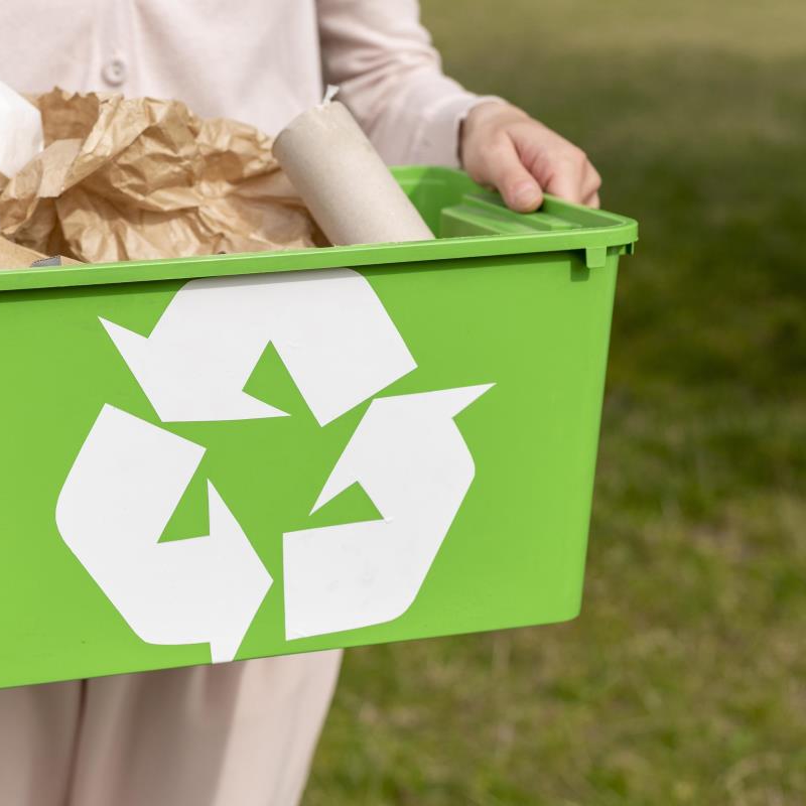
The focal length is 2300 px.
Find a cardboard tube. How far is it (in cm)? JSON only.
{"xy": [346, 179], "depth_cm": 121.8}
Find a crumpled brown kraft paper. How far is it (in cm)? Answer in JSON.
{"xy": [148, 185], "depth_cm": 124.3}
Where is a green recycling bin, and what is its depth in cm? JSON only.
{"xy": [224, 446], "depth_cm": 112.1}
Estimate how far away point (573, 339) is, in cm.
115.6
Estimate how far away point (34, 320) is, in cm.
108.4
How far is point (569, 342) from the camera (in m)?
1.156
